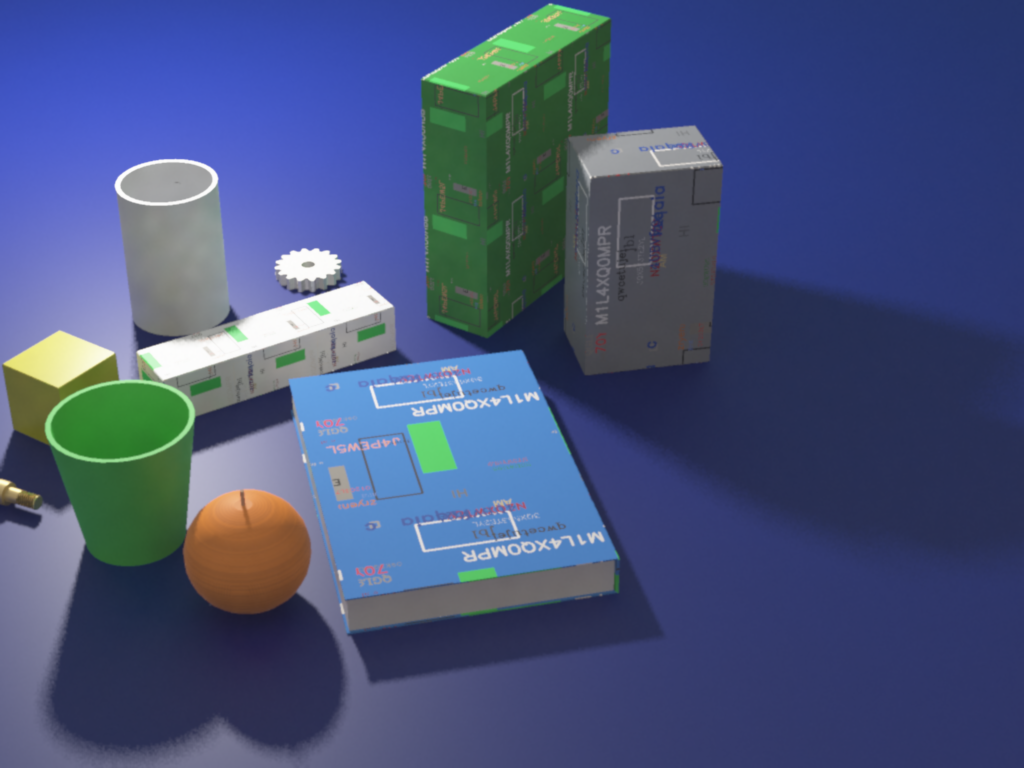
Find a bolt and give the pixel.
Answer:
(18,496)

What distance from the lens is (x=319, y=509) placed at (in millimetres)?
1171

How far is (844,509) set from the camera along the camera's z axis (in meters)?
1.184

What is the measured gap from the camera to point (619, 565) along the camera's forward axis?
3.611 feet

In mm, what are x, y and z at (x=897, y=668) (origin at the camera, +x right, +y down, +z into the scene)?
(223, 164, 1055)

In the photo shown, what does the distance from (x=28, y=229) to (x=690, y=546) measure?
2.171ft

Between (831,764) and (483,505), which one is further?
(483,505)

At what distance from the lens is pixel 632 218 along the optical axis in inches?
49.40

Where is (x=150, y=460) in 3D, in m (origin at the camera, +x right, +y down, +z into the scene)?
(-0.214, 0.045, 1.082)

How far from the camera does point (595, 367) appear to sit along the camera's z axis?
1315 millimetres

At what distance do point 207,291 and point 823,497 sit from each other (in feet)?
1.576

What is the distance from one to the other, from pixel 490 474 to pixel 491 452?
0.025m

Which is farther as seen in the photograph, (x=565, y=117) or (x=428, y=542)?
(x=565, y=117)

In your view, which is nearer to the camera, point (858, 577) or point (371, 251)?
point (858, 577)

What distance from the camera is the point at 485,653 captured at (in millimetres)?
1065

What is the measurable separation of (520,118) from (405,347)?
0.620ft

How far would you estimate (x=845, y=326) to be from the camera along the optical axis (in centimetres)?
137.6

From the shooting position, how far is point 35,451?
4.057ft
